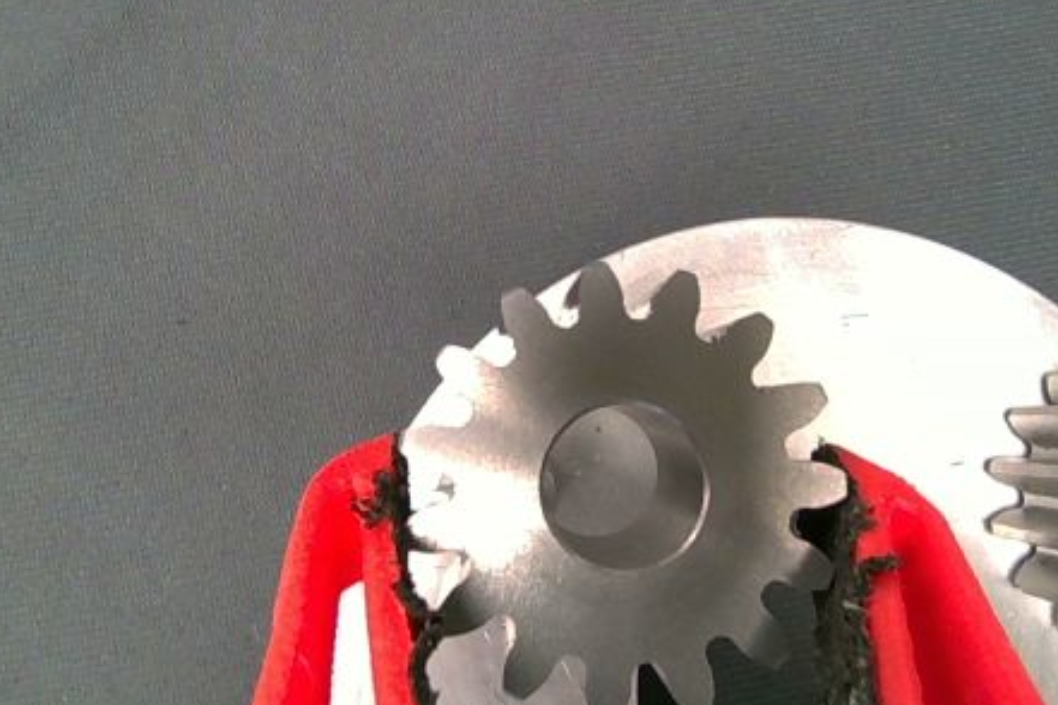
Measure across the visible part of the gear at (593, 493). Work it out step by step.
True span ≈ 3.9 cm
Endpoints: (419, 510), (837, 471)
Span in the image = √((837 − 419)² + (510 − 471)²) = 420 px
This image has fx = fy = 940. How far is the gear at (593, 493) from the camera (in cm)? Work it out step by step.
Depth = focal length × true span ÷ span in the image = 940 × 3.9 ÷ 420 = 8.7 cm
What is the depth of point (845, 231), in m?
0.14
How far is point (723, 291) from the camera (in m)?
0.14
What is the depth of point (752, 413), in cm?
8.7
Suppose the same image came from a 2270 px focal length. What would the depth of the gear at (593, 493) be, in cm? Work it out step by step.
Depth = focal length × true span ÷ span in the image = 2270 × 3.9 ÷ 420 = 21.1 cm
